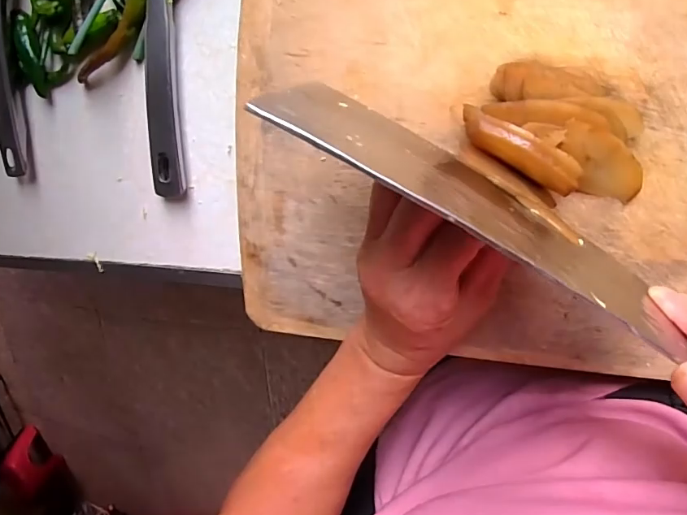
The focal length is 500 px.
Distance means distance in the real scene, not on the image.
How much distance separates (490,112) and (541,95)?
0.086ft

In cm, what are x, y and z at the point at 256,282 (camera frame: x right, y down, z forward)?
(-5.6, 1.5, 31.9)

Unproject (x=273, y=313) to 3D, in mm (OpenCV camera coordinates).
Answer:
(-47, 35, 329)

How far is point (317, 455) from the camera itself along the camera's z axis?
0.905 ft

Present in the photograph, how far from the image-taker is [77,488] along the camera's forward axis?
2156 millimetres

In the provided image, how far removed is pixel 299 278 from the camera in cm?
31.1

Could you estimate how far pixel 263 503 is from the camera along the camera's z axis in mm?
280

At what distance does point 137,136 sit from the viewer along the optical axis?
0.321 m

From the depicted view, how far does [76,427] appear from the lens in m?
1.897

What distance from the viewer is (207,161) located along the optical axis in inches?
12.64

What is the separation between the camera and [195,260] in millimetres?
354

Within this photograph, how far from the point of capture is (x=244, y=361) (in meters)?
1.486

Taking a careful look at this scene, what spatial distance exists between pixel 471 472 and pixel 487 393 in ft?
0.288

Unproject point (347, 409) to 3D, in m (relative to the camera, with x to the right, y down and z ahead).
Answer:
(0.001, 0.084, 0.273)
